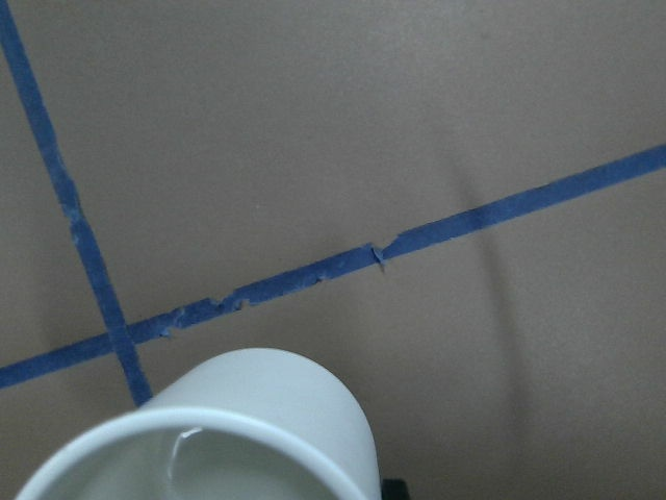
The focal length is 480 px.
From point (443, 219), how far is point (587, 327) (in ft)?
0.260

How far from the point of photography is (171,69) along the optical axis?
216 millimetres

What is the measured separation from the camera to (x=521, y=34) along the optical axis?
0.683 ft

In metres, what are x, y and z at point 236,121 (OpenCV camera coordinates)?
(-0.044, -0.057, 0.216)

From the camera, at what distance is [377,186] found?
0.703 feet

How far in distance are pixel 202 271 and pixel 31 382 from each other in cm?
9.8

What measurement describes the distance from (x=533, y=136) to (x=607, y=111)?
3.3 cm

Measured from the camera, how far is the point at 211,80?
215 mm

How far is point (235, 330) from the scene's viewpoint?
22.1cm

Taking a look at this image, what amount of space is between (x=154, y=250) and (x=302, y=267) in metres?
0.068

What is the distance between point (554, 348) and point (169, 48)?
218 millimetres

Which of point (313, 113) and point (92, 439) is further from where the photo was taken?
point (313, 113)

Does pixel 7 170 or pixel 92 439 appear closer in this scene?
pixel 92 439

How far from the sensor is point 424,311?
216 millimetres

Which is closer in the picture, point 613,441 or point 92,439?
point 92,439

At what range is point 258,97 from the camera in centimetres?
21.5

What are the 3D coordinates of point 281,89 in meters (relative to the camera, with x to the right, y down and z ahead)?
(-0.023, -0.071, 0.214)

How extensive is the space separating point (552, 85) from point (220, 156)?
14.9 centimetres

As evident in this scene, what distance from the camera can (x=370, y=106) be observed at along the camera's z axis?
21.3 cm

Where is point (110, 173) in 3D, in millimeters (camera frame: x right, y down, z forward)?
(-102, -34, 220)

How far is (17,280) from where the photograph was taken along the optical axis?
0.733 ft
